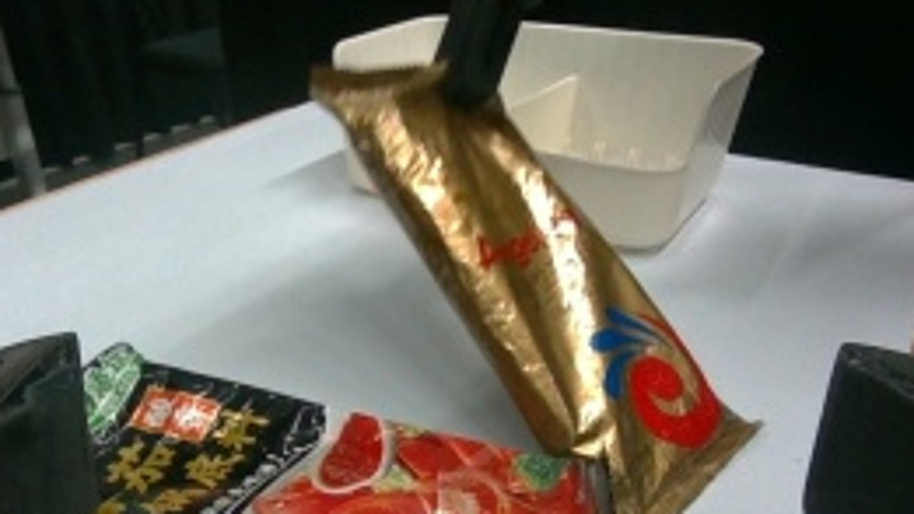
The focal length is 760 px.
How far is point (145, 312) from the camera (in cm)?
38.5
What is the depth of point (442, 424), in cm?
30.4
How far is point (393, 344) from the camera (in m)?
0.354
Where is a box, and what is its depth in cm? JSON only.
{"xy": [621, 99], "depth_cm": 50.6}
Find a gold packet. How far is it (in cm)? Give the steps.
Position in the image: (618, 403)
Edge pixels: (356, 70), (696, 493)
Span in pixels = √((696 − 356)² + (493 − 70)²) = 543 px
Physical span ≈ 19.8 cm
Depth = focal length × physical span ÷ span in pixels = 760 × 19.8 ÷ 543 = 27.7 cm
